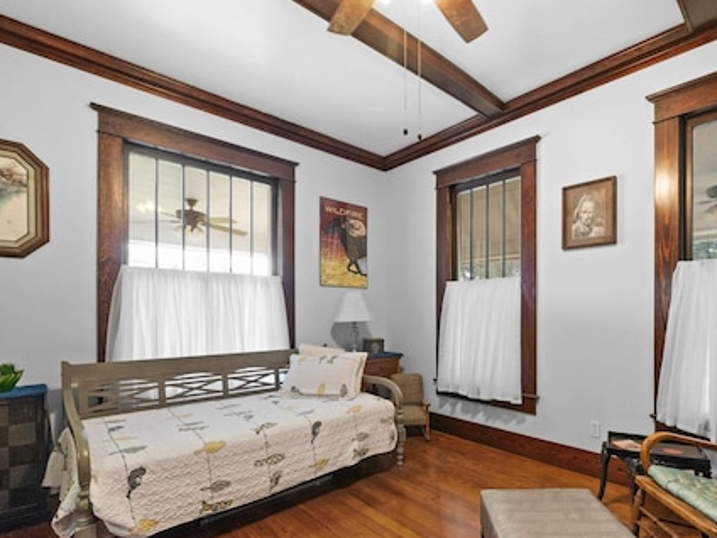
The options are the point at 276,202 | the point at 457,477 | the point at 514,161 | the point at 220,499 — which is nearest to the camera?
the point at 220,499

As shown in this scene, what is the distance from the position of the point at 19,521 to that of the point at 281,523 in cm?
137

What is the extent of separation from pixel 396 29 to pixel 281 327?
2.45 m

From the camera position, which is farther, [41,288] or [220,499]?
[41,288]

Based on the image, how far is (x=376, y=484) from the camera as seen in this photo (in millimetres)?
2745

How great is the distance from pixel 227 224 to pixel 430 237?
6.11ft

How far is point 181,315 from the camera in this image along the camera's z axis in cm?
331

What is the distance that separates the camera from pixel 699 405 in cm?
212

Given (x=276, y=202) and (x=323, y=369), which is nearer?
(x=323, y=369)

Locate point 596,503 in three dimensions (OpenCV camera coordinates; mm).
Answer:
(965, 948, 1521)

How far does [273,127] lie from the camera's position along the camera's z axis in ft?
12.7

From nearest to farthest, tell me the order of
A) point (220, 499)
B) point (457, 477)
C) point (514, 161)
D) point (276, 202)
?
point (220, 499) < point (457, 477) < point (514, 161) < point (276, 202)

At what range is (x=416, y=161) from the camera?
4.32 m

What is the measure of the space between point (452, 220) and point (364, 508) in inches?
101

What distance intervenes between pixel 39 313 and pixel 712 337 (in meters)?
4.03

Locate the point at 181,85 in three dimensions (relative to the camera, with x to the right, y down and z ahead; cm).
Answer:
(-126, -135, 335)

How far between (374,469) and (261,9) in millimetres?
3044

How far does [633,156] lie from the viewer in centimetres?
260

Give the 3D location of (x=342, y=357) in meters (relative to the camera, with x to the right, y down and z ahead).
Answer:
(-0.09, 0.70, 3.23)

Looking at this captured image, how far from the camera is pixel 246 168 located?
3762mm

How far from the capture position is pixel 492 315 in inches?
134

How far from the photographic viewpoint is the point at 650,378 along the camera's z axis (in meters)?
2.41
